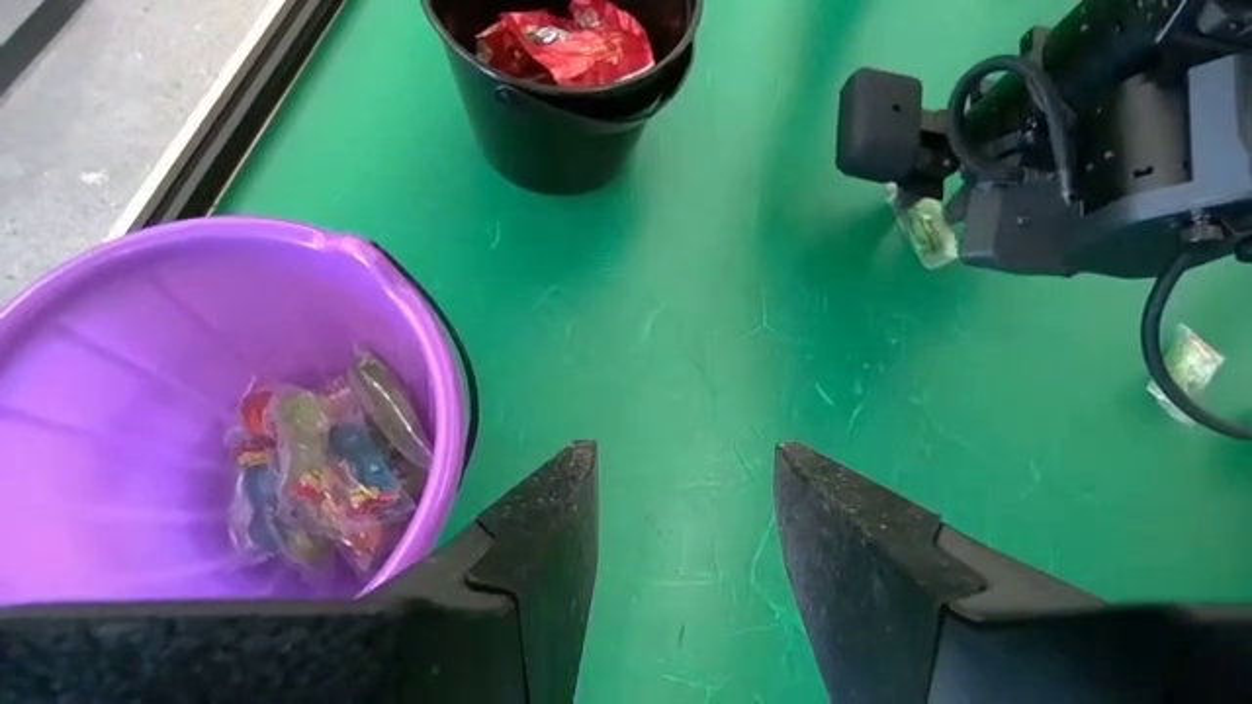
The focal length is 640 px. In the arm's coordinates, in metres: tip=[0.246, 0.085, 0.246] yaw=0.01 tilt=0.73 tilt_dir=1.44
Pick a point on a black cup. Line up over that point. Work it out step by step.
Black cup: pixel (558, 133)
Going straight down, the gripper lands at: (598, 560)
Offset right in the picture ≈ -0.029 m
Offset up in the picture ≈ 0.210 m
Picture right, in the arm's axes = (cos(yaw), sin(yaw)) = (cos(0.01), sin(0.01)) = (1.000, 0.010)
Picture up, in the arm's axes = (-sin(yaw), cos(yaw)) = (-0.010, 1.000)
Move = offset right × picture right + offset up × picture up = -0.029 × (1.000, 0.010) + 0.210 × (-0.010, 1.000) = (-0.031, 0.210) m
New position = tip + move = (0.246, 0.085) + (-0.031, 0.210) = (0.215, 0.295) m
Distance to move = √((-0.031)² + 0.210²) = 0.212 m
Lined up before the move (within 0.02 m)? 0.212 ≥ 0.02, so no
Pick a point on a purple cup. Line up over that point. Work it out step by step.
Purple cup: pixel (210, 304)
Going straight down, the gripper lands at: (598, 560)
Offset right in the picture ≈ -0.170 m
Offset up in the picture ≈ 0.096 m
Picture right, in the arm's axes = (cos(yaw), sin(yaw)) = (cos(0.01), sin(0.01)) = (1.000, 0.010)
Picture up, in the arm's axes = (-sin(yaw), cos(yaw)) = (-0.010, 1.000)
Move = offset right × picture right + offset up × picture up = -0.170 × (1.000, 0.010) + 0.096 × (-0.010, 1.000) = (-0.171, 0.094) m
New position = tip + move = (0.246, 0.085) + (-0.171, 0.094) = (0.075, 0.179) m
Distance to move = √((-0.171)² + 0.094²) = 0.195 m
Lined up before the move (within 0.02 m)? 0.195 ≥ 0.02, so no
